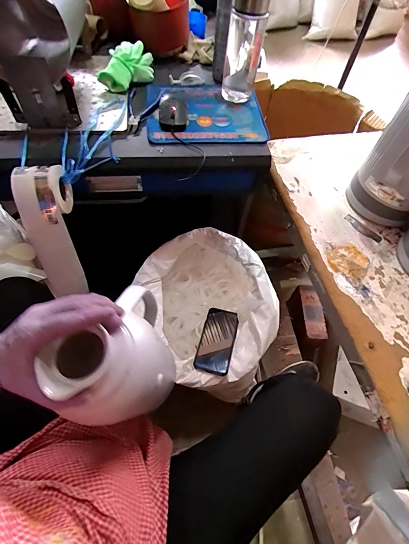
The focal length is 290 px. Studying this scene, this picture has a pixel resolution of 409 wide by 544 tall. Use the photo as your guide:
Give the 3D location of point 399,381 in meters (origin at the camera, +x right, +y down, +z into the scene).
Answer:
(0.298, 0.167, 0.448)

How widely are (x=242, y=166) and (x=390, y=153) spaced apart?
26.7cm

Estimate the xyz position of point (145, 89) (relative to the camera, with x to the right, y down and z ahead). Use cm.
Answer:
(-13.2, -40.7, 65.4)

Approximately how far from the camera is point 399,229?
606 mm

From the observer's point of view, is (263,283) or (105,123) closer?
(105,123)

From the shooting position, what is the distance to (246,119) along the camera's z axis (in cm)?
64.7

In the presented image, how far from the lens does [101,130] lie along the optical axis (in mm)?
581

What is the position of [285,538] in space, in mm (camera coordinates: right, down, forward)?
(215, 710, 781)

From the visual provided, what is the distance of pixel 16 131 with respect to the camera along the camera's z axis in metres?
0.558

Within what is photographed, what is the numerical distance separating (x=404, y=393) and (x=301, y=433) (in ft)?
0.540

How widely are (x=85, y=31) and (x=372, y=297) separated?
0.804 metres

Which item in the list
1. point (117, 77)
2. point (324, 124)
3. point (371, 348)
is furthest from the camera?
point (324, 124)

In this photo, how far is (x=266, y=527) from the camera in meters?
0.797

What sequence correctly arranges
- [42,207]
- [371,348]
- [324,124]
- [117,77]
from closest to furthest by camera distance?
[371,348] → [42,207] → [117,77] → [324,124]

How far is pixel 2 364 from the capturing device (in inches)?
11.63

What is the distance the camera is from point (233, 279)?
0.833 meters

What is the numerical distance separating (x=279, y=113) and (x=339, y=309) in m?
1.087

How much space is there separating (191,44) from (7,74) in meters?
0.436

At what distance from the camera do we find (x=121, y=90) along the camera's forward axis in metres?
0.638

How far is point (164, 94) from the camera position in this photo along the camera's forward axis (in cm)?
62.9

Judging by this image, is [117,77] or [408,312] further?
[117,77]

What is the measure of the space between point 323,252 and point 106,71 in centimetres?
57.7

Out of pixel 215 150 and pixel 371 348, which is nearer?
pixel 371 348
